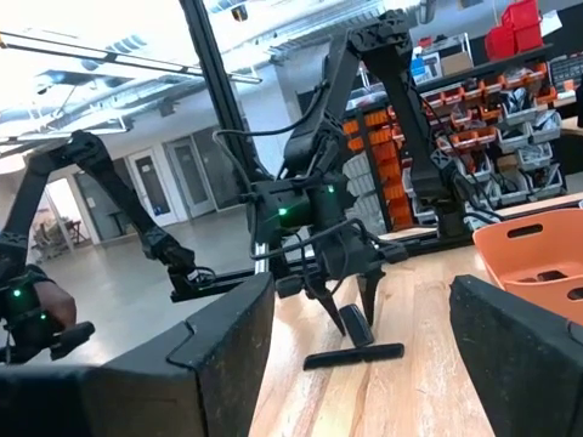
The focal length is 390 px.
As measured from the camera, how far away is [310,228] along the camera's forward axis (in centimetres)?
50.1

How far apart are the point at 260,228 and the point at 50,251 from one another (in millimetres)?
5035

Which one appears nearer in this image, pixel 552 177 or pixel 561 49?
pixel 552 177

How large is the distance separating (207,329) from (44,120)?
5.635m

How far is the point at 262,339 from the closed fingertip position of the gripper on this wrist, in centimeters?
3.1

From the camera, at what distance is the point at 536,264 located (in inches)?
19.99

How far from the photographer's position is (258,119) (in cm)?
487.9

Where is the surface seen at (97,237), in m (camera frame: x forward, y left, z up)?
(4.901, 2.312, -0.228)

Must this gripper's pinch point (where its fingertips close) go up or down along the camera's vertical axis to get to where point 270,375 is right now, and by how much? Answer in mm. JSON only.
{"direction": "down", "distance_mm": 175}

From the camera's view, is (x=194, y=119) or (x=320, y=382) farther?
(x=194, y=119)

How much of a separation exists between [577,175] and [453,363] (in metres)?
3.445

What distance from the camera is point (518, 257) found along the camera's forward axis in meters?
0.513

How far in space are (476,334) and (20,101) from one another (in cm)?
567.6

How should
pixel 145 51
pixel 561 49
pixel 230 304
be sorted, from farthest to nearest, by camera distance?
pixel 145 51 → pixel 561 49 → pixel 230 304

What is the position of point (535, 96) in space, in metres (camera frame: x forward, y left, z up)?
(1.920, -1.243, 0.624)

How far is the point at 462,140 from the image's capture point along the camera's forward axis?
2.113 m

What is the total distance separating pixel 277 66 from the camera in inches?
191.41

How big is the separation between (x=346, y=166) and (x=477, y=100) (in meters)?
0.997

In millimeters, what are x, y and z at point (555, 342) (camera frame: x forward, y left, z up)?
(63, -44, -21)

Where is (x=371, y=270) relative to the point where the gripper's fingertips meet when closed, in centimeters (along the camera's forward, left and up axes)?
(39.1, -8.3, -4.7)

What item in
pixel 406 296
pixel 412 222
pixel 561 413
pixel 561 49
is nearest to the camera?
pixel 561 413

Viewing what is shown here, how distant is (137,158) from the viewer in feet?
16.456

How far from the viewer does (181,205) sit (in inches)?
200.64

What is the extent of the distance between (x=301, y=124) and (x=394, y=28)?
0.721ft

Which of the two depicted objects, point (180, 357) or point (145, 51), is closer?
point (180, 357)

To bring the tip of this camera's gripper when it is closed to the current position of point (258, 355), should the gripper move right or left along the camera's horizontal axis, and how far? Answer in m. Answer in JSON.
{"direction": "left", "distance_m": 0.026}

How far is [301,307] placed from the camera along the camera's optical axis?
652 millimetres
